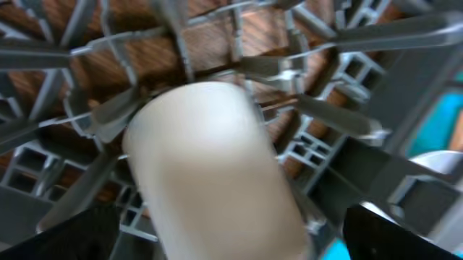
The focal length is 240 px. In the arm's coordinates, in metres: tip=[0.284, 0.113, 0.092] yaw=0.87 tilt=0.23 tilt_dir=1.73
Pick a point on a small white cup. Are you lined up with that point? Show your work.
Small white cup: pixel (210, 173)
Going straight down, the gripper lands at: (229, 213)
Error right in the picture ≈ -0.007 m
Error up in the picture ≈ 0.016 m
Picture right, in the arm's axes = (cos(yaw), sin(yaw)) = (cos(0.87), sin(0.87)) = (0.645, 0.764)
Picture up, in the arm's axes = (-sin(yaw), cos(yaw)) = (-0.764, 0.645)
Move = error right × picture right + error up × picture up = -0.007 × (0.645, 0.764) + 0.016 × (-0.764, 0.645) = (-0.017, 0.005) m
Goal = tip + move = (0.284, 0.113) + (-0.017, 0.005) = (0.267, 0.118) m
Distance to move = √((-0.017)² + 0.005²) = 0.018 m
Lined up (within 0.02 m)? 0.018 < 0.02, so yes
